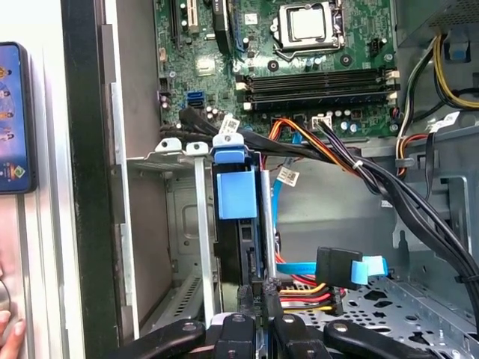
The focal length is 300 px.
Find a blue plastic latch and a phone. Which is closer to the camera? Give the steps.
Blue plastic latch: at (236, 186), depth ≈ 16.6 cm
Phone: at (17, 134), depth ≈ 32.0 cm
Depths: 16.6 < 32.0
Closer: blue plastic latch
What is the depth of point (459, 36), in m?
0.29
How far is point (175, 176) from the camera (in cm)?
32.2
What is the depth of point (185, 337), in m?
0.10
